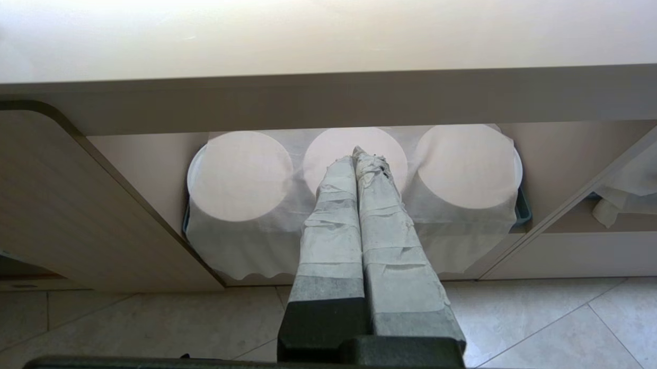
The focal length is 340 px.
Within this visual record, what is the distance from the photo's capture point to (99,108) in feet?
1.33

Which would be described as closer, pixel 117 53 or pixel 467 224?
pixel 117 53

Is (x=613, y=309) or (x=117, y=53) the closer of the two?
(x=117, y=53)

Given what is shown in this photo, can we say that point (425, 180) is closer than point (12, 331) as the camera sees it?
Yes

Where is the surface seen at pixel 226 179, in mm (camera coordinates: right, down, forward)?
(-237, -11, 789)

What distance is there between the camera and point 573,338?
106.8 cm

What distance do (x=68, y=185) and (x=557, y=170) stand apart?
0.90 metres

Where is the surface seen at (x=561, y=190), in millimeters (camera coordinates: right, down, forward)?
(473, 12, 682)

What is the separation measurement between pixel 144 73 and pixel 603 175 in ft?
2.42

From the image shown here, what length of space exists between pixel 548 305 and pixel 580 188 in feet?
2.21

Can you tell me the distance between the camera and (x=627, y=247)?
0.95 meters

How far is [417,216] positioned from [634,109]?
40.7 cm

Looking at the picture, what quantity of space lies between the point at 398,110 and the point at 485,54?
0.11m

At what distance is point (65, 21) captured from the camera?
0.42 m

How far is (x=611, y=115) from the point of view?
0.46 meters

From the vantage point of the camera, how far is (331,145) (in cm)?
83.0

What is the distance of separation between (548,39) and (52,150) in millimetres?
649

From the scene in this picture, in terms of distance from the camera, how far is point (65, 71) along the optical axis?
36.8 cm

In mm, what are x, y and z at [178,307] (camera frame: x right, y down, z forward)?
(-494, 406, 1109)

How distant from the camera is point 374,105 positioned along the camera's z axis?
41.3cm

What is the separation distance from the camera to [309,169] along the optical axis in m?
0.80

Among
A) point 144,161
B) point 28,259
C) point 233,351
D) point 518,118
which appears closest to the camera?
point 518,118

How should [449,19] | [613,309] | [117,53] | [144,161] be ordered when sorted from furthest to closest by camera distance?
[613,309] → [144,161] → [449,19] → [117,53]
